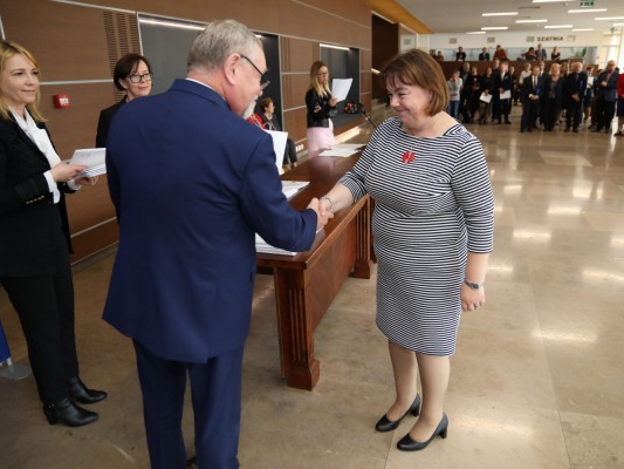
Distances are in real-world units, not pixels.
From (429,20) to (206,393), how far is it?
63.6 feet

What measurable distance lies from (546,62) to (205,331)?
1675 cm

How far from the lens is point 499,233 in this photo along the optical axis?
444 centimetres

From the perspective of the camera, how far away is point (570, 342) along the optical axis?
265 cm

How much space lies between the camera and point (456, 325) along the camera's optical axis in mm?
1773

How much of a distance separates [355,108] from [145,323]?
9.37 feet

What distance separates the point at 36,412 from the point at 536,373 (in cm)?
243

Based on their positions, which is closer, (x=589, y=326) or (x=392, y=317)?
(x=392, y=317)

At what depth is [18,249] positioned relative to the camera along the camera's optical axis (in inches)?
73.3

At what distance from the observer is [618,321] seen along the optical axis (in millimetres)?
2862

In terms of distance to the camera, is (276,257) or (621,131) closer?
(276,257)

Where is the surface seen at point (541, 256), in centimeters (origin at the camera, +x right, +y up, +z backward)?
(189, -18, -389)

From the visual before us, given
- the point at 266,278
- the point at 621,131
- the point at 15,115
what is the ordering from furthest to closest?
the point at 621,131 → the point at 266,278 → the point at 15,115

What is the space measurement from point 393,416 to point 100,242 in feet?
10.5

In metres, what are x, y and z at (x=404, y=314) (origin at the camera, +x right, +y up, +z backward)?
(0.35, -0.30, -1.79)

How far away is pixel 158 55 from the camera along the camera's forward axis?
493 cm

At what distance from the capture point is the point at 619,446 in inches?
75.0

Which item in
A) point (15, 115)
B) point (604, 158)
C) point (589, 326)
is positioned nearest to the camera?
point (15, 115)

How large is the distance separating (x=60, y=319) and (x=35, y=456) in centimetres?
56

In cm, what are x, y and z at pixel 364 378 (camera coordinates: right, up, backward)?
(27, -73, -241)

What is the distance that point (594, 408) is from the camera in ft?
6.98

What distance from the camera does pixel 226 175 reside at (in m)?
1.14

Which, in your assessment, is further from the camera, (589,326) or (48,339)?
(589,326)
